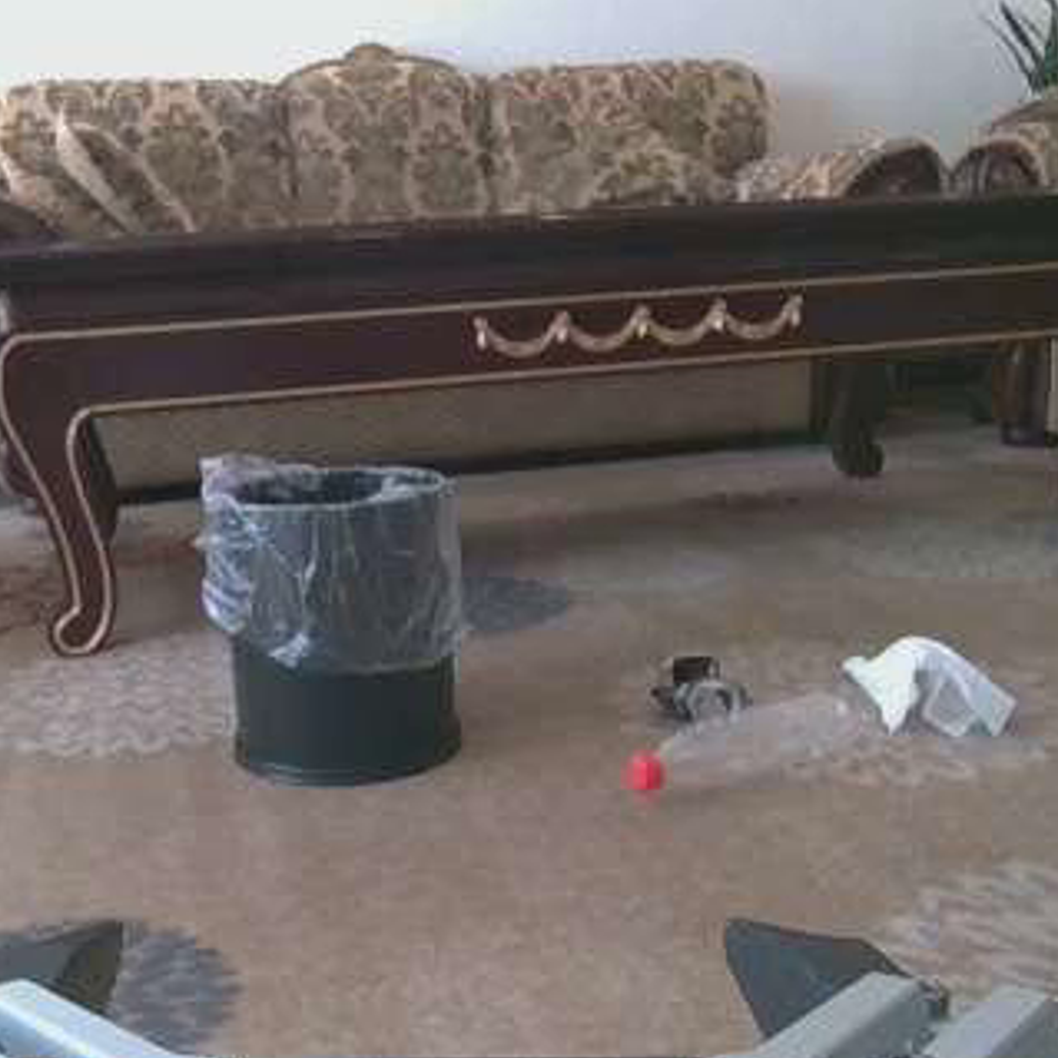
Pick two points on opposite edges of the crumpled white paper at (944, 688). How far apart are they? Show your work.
Physical span ≈ 13.7 cm
Edges: (854, 688), (999, 688)
Apparent span = 999 − 854 = 145 px
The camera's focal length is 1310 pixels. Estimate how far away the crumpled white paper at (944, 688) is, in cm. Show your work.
Depth = focal length × physical span ÷ apparent span = 1310 × 13.7 ÷ 145 = 123.8 cm
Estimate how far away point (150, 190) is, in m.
2.766
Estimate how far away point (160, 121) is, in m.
3.155
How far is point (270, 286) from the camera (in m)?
1.596
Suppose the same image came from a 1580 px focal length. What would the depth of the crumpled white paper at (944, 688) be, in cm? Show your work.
Depth = focal length × physical span ÷ apparent span = 1580 × 13.7 ÷ 145 = 149.3 cm
